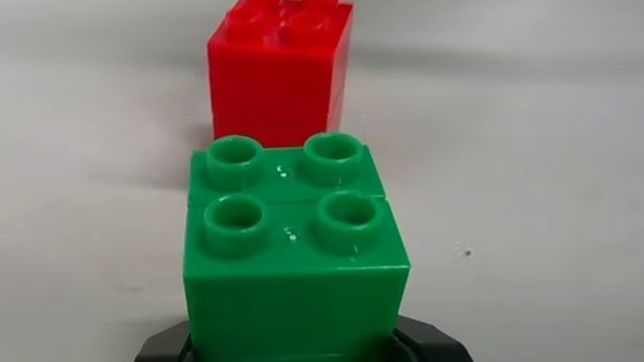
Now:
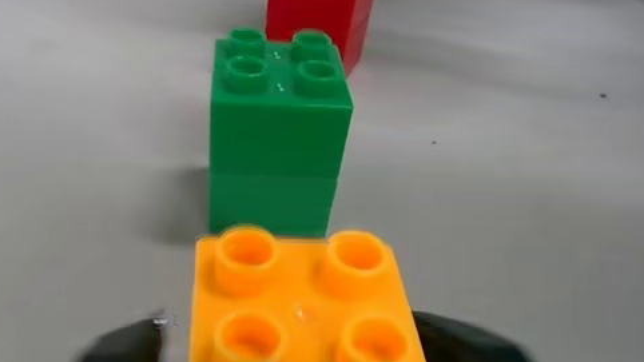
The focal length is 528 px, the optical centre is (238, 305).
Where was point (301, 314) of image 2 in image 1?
moved
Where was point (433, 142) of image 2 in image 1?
[475, 246]
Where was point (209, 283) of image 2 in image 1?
moved
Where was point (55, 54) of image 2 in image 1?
out of view
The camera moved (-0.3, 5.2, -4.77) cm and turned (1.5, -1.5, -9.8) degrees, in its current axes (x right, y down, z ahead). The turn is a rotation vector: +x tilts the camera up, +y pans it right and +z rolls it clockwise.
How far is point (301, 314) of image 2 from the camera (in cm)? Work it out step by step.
Match in image 1: it moved, so can't triangulate
Depth ≈ 8.1 cm
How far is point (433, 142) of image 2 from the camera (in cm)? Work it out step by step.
Match in image 1: (475, 246)
Lens distortion: small
Without the rotation = (475, 246) rotated by (-1.5, 1.5, 9.8) degrees = (497, 302)
Shift in y = 302 − 142 = 160 px
Pixels from centre = 302 − 305 = -3 px
Depth = (focal length × move down − pixels from centre × move ahead) ÷ shift = (528 × 5.2 − (-3) × (-4.77)) ÷ 160 = (2745.6 − 14.31) ÷ 160 = 2731.29 ÷ 160 = 17.1 cm
